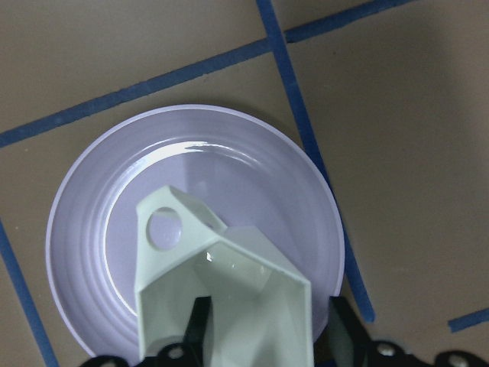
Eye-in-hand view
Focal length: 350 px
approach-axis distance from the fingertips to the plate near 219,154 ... 4 inches
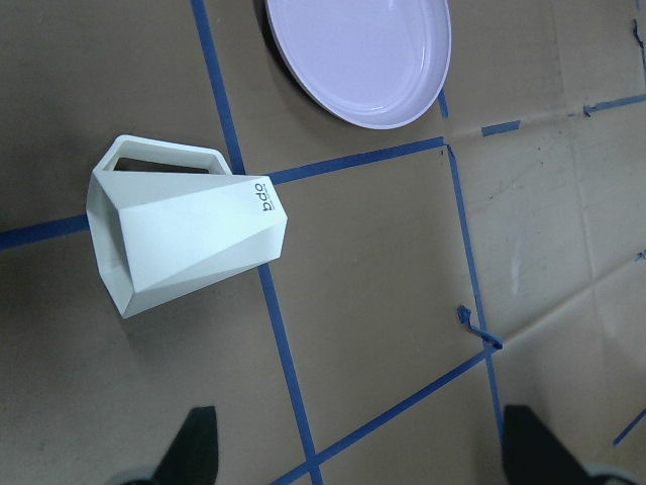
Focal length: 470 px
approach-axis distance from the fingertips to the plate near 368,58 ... 11 inches
